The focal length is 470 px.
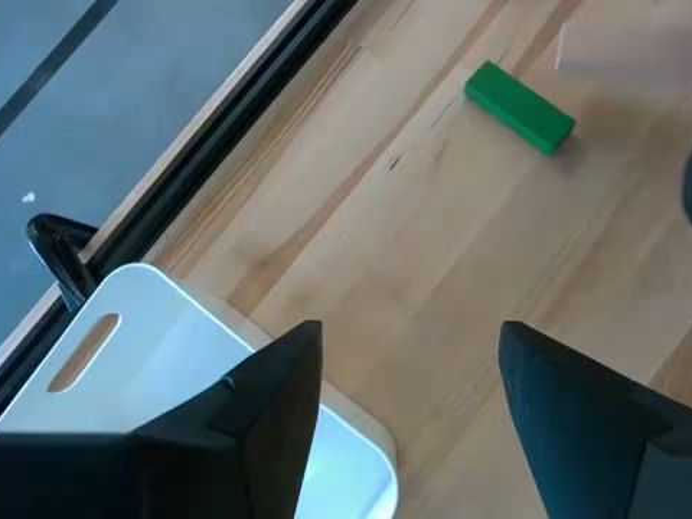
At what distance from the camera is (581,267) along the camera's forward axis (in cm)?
28.6

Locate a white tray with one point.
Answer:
[186, 359]

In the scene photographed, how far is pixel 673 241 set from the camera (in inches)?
10.90

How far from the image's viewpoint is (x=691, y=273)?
271 mm

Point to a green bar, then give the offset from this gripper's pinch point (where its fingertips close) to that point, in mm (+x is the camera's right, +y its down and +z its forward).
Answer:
[521, 107], offset (99, -121, 194)

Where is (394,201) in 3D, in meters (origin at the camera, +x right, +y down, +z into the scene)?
(0.034, -0.040, 0.323)

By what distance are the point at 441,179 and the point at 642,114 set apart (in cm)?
13.9

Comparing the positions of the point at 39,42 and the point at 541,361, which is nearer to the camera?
the point at 541,361

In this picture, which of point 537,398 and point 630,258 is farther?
point 630,258

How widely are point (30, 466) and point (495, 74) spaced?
33.3 centimetres

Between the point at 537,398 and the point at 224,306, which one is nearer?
the point at 537,398

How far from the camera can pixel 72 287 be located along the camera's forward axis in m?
0.326

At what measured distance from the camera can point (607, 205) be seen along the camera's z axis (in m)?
0.290

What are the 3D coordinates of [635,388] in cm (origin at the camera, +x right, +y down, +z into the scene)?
(4.6, 2.1, 7.1)

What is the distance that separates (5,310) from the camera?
4.620ft

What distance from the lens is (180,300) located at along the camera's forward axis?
0.327 metres

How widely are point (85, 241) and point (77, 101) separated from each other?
139.9 cm

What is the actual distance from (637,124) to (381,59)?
18.4 centimetres

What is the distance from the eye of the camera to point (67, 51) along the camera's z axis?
1564 mm
